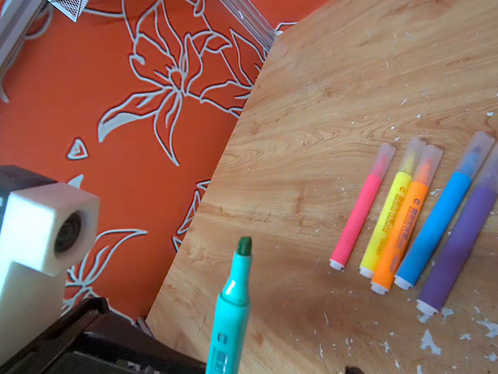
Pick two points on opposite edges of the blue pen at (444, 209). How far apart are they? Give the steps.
Actual size ~ 13.4 cm
Edges: (400, 287), (487, 134)
Size in pixels = sqrt((487 - 400)**2 + (287 - 134)**2) = 176 px
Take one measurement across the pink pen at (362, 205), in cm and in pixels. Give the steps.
Actual size ~ 13.4 cm
Edges: (334, 268), (391, 145)
Size in pixels = sqrt((391 - 334)**2 + (268 - 145)**2) = 136 px
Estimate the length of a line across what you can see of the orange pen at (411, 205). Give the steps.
Actual size ~ 13.5 cm
Edges: (377, 293), (434, 146)
Size in pixels = sqrt((434 - 377)**2 + (293 - 146)**2) = 158 px
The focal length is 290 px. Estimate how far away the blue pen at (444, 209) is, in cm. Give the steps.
Depth = focal length * actual size / size in pixels = 290 * 13.4 / 176 = 22.1 cm
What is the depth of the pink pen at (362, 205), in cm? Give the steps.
Depth = focal length * actual size / size in pixels = 290 * 13.4 / 136 = 28.6 cm
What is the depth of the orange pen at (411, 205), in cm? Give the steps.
Depth = focal length * actual size / size in pixels = 290 * 13.5 / 158 = 24.8 cm
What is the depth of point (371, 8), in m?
0.455
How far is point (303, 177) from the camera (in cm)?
40.7
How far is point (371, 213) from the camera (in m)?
0.297
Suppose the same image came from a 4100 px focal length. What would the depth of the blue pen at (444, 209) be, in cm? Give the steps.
Depth = focal length * actual size / size in pixels = 4100 * 13.4 / 176 = 312.2 cm
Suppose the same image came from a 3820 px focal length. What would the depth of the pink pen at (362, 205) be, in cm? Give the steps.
Depth = focal length * actual size / size in pixels = 3820 * 13.4 / 136 = 376.4 cm
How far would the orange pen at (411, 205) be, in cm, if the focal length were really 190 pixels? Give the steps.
Depth = focal length * actual size / size in pixels = 190 * 13.5 / 158 = 16.2 cm
